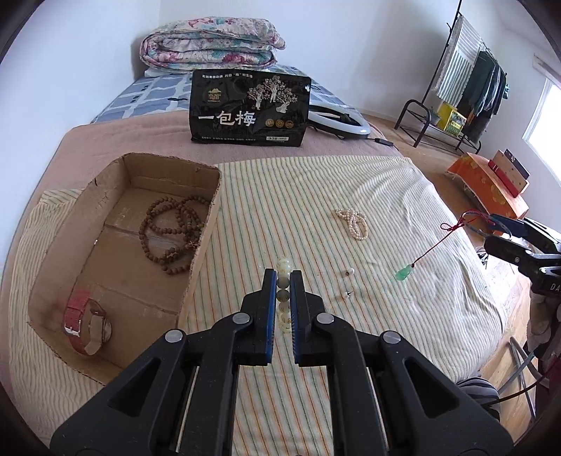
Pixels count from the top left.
What's the camera depth reading for the black metal clothes rack @ (437, 70) in mm?
=> 1133
Please tell me the depth of the surface at (319, 250) as seen from the camera. Measure in mm.
=> 279
From the camera, how far is the surface at (343, 85) in mm?
=> 1563
Compute the norm of the vector from the black metal clothes rack @ (437, 70) to the surface at (388, 146). Measure in mm.
=> 1574
